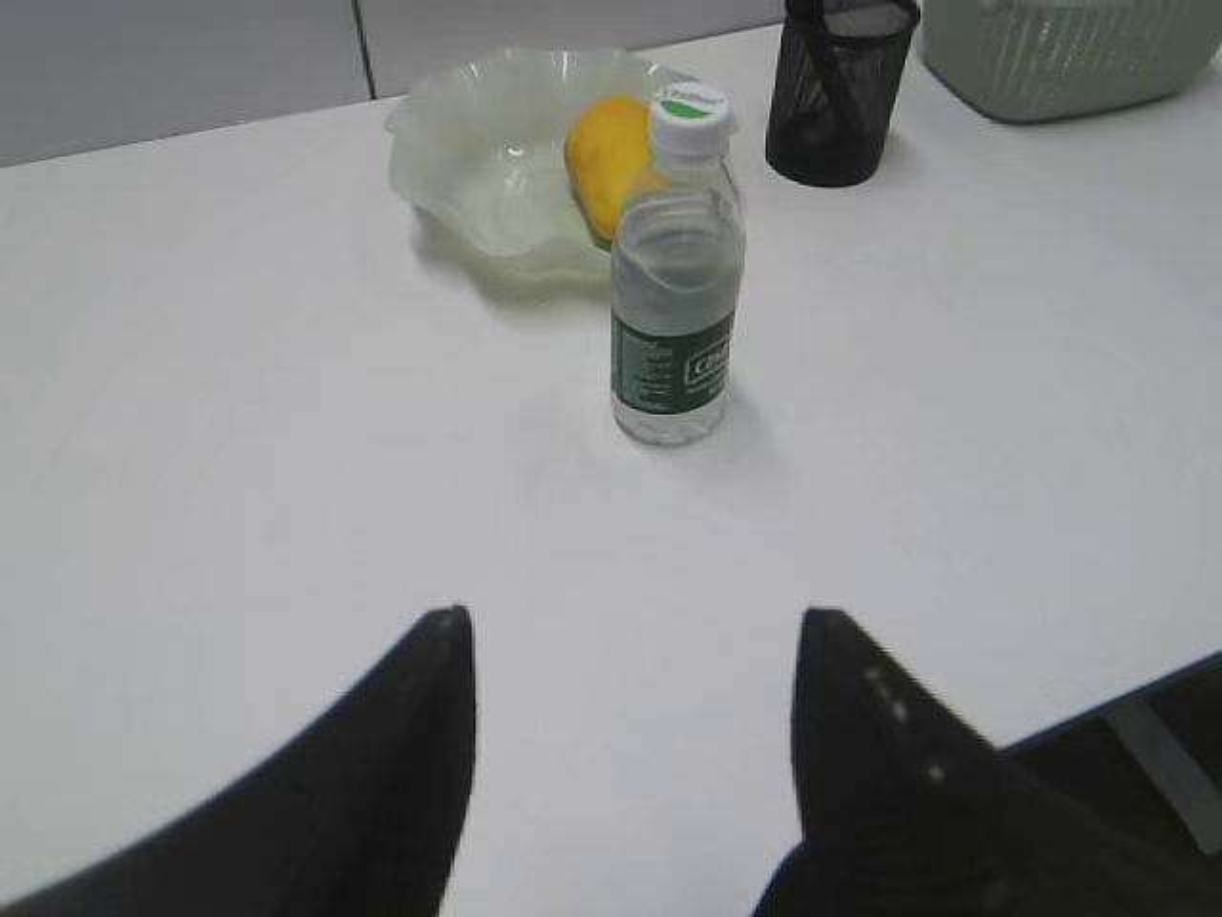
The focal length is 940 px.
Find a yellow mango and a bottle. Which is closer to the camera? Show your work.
Yellow mango: pixel (608, 138), depth ≈ 55.5 cm
Bottle: pixel (680, 239), depth ≈ 37.8 cm
Comparison: 37.8 < 55.5
Answer: bottle
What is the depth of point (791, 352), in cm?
50.9
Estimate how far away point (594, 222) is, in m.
0.548
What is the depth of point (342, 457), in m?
0.455
